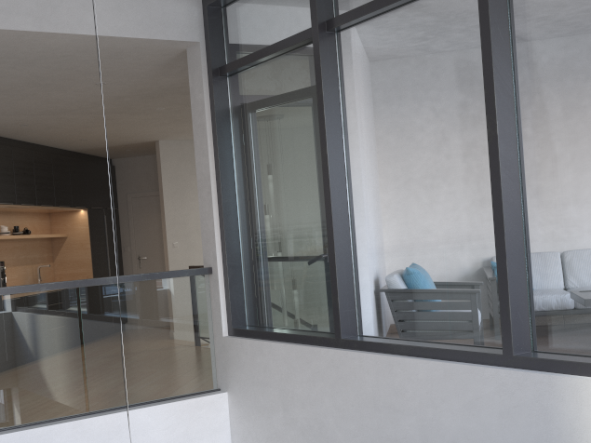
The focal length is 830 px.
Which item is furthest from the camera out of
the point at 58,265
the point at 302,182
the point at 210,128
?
the point at 58,265

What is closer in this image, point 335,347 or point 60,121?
point 335,347

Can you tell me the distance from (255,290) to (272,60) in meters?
1.57

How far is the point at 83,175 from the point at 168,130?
2029mm

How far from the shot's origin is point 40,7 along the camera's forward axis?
521 cm

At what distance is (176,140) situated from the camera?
36.9 feet

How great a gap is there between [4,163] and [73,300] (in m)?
4.65

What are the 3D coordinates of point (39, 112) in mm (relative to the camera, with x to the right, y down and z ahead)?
(-2541, -1090, 8079)

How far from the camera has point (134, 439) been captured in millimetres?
5399

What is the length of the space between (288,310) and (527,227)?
1997 mm

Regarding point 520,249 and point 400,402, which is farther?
point 400,402

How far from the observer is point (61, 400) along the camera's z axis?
5226 millimetres

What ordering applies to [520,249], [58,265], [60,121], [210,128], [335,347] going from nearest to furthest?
[520,249] → [335,347] → [210,128] → [60,121] → [58,265]

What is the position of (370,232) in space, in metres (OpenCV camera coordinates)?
(0.43, 0.06, 4.77)

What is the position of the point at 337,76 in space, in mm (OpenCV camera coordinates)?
(241, -846, 4922)

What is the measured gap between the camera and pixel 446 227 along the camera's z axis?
4.30m

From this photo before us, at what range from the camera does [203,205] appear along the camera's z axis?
5969 millimetres

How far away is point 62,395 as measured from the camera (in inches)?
206

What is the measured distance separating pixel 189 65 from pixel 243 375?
227cm

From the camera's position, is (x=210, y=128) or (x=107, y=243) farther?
(x=107, y=243)

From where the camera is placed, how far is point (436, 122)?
14.2 ft

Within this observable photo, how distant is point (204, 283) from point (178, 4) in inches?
77.6

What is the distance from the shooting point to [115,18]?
551 cm
